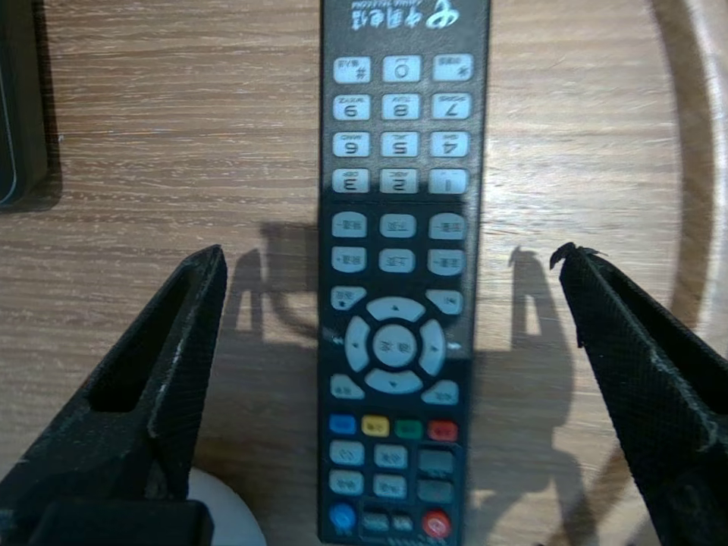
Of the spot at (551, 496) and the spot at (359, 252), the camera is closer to the spot at (359, 252).
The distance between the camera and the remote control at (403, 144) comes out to 14.5 cm.
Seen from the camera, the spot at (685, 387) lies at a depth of 7.9 cm.
